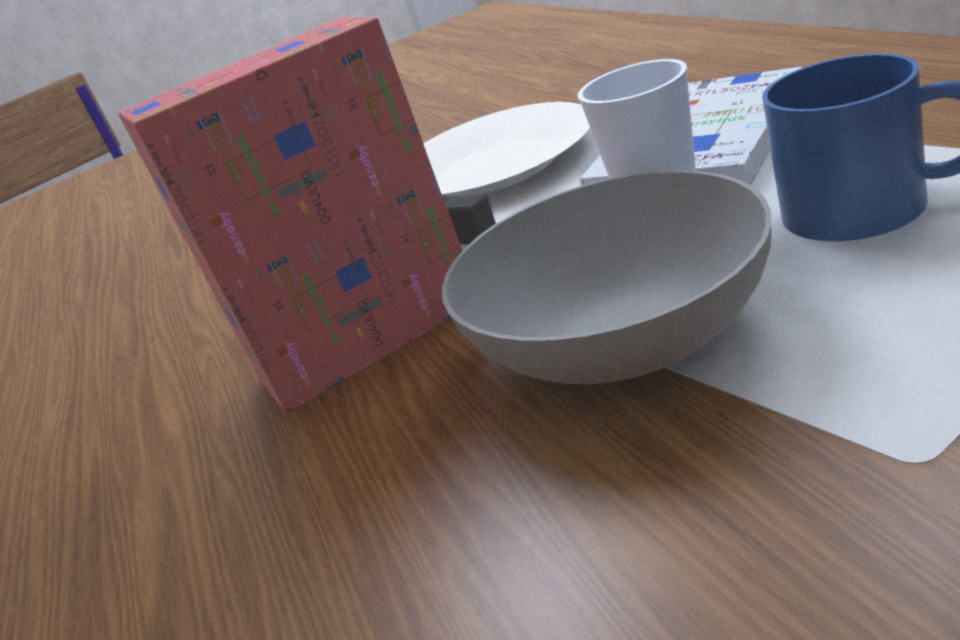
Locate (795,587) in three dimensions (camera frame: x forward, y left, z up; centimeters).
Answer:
(33.4, -12.2, -10.3)

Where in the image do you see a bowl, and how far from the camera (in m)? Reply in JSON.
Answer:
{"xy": [612, 275], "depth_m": 0.566}

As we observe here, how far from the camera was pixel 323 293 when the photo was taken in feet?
1.822

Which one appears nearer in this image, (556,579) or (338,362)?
(556,579)

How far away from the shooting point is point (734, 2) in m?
2.759

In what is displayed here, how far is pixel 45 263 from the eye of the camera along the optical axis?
1063 millimetres

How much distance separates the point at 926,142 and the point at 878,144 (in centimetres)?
14.4

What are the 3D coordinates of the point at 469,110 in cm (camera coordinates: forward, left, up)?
(105.1, 1.3, 25.5)

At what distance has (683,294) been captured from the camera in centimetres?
52.8

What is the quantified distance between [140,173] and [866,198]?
1119 mm

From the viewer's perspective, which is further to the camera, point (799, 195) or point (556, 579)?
point (799, 195)

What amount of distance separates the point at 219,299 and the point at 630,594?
340 mm

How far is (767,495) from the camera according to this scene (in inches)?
14.89

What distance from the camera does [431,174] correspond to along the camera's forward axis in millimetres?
568

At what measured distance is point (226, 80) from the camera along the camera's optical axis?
496 millimetres

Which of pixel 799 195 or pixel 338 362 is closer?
pixel 799 195

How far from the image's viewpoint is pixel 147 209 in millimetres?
1130

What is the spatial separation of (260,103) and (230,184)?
0.050 metres

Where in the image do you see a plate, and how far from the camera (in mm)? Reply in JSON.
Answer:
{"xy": [503, 147], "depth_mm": 877}
